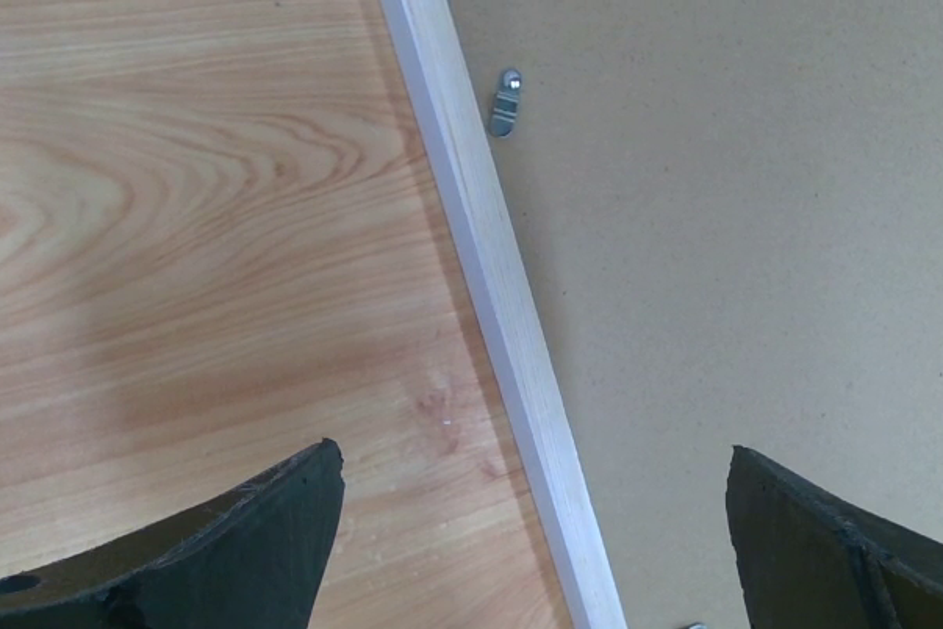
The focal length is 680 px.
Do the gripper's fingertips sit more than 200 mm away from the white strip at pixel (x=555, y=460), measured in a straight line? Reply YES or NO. NO
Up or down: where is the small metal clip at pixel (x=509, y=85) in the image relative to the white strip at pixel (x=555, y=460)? up
